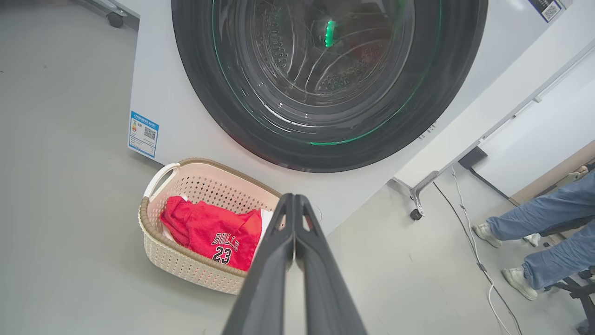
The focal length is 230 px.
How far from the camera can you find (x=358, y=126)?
415mm

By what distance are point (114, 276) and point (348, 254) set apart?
1.824 feet

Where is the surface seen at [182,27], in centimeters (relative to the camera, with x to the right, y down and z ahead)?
(-18.9, -24.5, 36.1)

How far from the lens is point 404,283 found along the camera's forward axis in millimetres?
720

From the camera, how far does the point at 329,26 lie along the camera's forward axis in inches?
15.14

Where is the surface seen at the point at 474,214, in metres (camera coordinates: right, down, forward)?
(1.248, 0.258, 1.596)

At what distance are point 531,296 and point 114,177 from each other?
1.94m

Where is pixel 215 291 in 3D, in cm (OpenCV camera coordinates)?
(-15.7, 21.3, 42.5)

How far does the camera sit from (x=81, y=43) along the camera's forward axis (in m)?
0.62

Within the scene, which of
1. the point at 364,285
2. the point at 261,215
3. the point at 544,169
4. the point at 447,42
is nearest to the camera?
the point at 447,42

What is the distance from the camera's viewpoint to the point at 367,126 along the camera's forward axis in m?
0.41

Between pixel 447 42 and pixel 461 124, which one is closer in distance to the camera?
pixel 447 42

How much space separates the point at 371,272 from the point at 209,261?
20.36 inches

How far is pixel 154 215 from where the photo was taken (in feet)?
1.24

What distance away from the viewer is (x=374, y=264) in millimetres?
711

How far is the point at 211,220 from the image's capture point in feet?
1.33

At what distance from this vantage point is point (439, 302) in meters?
0.75

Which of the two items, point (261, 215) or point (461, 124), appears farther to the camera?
point (461, 124)

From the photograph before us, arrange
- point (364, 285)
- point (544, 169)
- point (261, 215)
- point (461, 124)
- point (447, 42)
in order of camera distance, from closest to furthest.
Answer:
point (447, 42), point (261, 215), point (364, 285), point (461, 124), point (544, 169)

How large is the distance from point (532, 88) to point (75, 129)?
57.30 inches

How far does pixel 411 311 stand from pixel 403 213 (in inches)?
19.13

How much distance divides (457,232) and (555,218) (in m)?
0.64

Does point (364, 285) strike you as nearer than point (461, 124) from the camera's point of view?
Yes
